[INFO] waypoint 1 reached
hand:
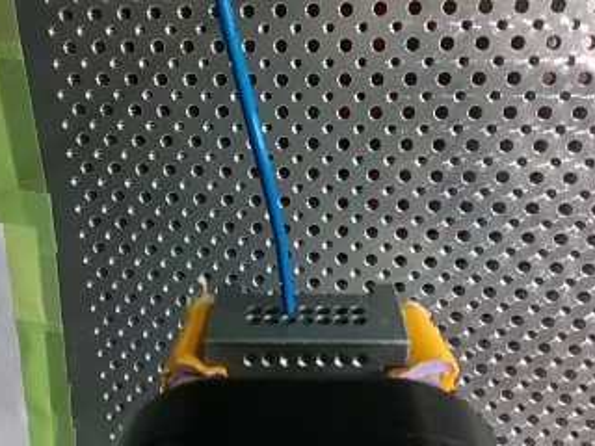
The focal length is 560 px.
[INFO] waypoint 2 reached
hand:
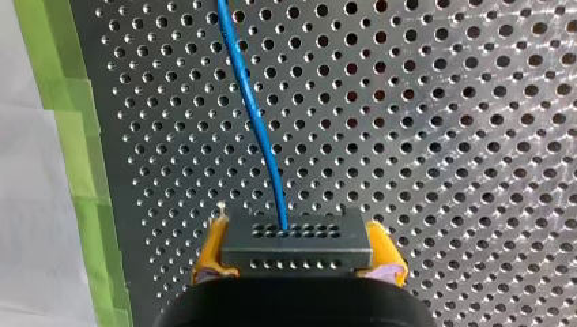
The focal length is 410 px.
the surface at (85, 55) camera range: 331 mm
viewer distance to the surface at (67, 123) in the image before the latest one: 389 mm
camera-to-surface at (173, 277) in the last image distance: 398 mm
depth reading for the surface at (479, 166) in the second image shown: 306 mm
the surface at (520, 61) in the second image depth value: 276 mm
